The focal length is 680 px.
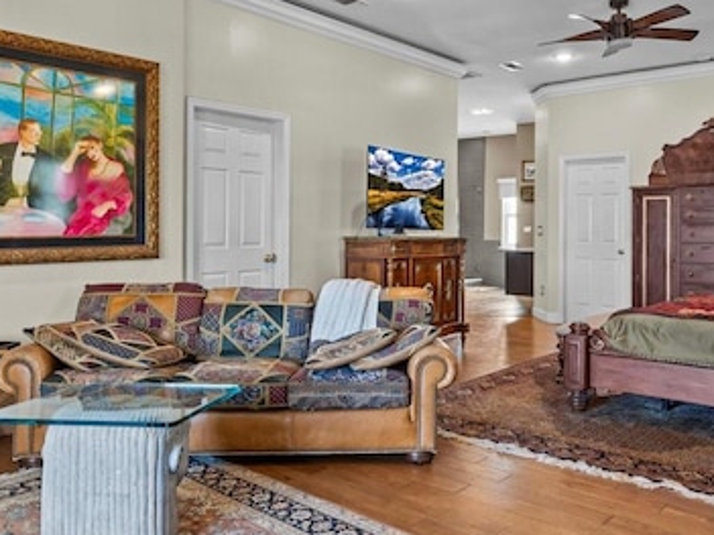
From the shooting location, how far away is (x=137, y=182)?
4324 mm

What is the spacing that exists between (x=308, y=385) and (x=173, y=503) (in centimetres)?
98

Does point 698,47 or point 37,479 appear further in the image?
point 698,47

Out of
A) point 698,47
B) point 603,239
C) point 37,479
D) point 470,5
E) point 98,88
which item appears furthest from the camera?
point 603,239

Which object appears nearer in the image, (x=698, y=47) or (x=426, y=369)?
(x=426, y=369)

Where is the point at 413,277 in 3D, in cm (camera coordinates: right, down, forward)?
(48, 7, 562)

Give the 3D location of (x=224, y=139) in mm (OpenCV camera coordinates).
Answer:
(-956, -946, 4981)

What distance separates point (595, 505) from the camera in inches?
110

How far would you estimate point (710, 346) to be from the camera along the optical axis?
356cm

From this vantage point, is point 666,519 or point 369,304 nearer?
point 666,519

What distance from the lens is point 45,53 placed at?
153 inches

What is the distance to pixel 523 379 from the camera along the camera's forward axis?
195 inches

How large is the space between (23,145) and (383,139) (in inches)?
122

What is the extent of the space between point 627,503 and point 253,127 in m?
3.66

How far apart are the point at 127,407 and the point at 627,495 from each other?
207cm

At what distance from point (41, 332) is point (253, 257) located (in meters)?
1.98

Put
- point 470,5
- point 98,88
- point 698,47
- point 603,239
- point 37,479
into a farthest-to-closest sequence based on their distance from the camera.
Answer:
point 603,239 → point 698,47 → point 470,5 → point 98,88 → point 37,479

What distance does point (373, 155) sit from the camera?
575cm

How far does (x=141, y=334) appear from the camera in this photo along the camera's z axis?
3.64 meters

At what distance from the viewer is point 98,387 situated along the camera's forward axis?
295 centimetres

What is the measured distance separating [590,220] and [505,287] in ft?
11.3

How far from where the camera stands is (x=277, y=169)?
17.2 feet

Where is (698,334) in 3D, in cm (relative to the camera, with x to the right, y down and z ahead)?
(187, 36, 362)
